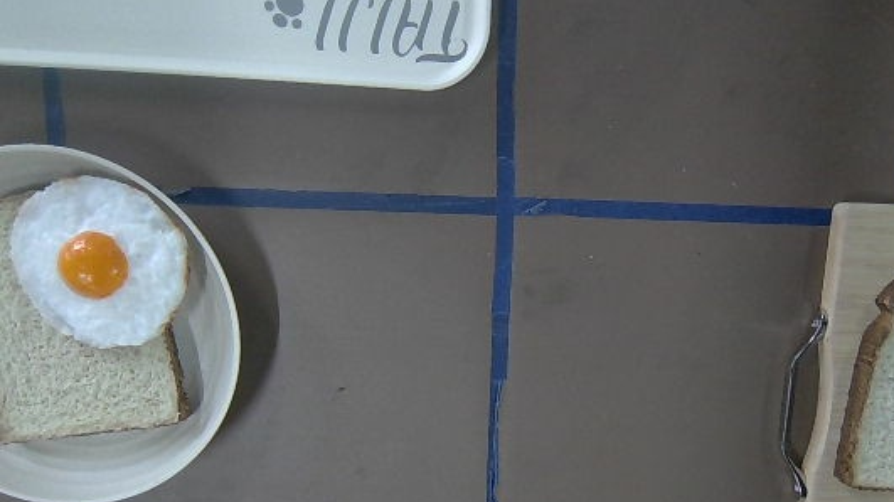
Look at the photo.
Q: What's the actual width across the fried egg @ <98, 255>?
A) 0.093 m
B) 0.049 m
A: A) 0.093 m
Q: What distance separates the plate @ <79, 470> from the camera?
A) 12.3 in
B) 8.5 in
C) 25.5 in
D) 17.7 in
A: D) 17.7 in
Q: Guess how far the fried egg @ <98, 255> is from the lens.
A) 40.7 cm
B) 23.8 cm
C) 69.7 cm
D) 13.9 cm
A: A) 40.7 cm
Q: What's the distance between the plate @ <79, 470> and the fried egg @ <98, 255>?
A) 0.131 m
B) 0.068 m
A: A) 0.131 m
